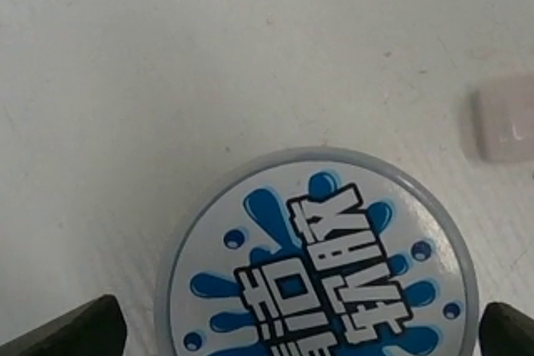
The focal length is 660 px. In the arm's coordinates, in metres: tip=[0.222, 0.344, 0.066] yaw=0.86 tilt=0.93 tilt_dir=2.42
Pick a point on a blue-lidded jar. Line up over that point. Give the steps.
Blue-lidded jar: at (317, 294)
Spot straight below the gripper: (299, 318)
Error right in the image ≈ 0.004 m
Error up in the image ≈ 0.006 m
Image right, in the arm's axes = (cos(yaw), sin(yaw)) = (cos(0.86), sin(0.86)) = (0.652, 0.758)
Image up, in the arm's axes = (-sin(yaw), cos(yaw)) = (-0.758, 0.652)
Move = error right · image right + error up · image up = 0.004 · (0.652, 0.758) + 0.006 · (-0.758, 0.652) = (-0.002, 0.007) m
New position = tip + move = (0.222, 0.344) + (-0.002, 0.007) = (0.220, 0.351) m
Distance to move = √((-0.002)² + 0.007²) = 0.007 m
Already lined up (within 0.02 m)? 0.007 < 0.02, so yes
